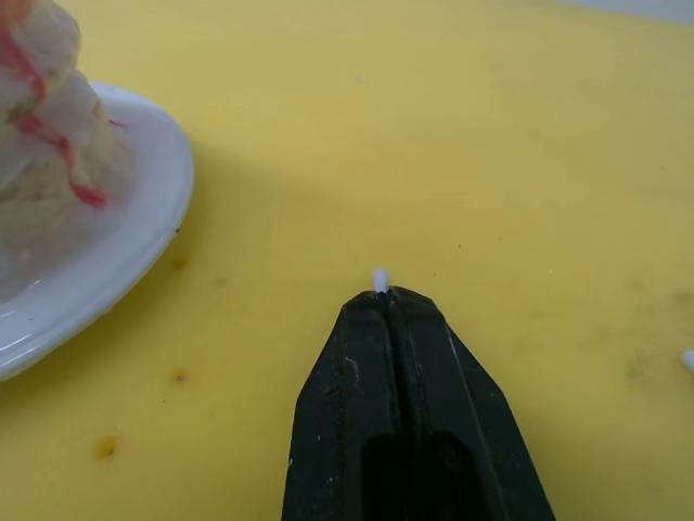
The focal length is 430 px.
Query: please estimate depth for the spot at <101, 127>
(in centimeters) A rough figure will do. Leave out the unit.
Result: 10
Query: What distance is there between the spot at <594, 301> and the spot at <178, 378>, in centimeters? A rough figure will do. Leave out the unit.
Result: 11
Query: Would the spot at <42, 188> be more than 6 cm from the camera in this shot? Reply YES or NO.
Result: YES
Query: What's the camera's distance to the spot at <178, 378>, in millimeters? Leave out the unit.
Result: 94
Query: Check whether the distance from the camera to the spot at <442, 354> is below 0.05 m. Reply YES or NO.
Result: NO
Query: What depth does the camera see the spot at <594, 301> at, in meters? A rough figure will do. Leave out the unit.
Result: 0.11
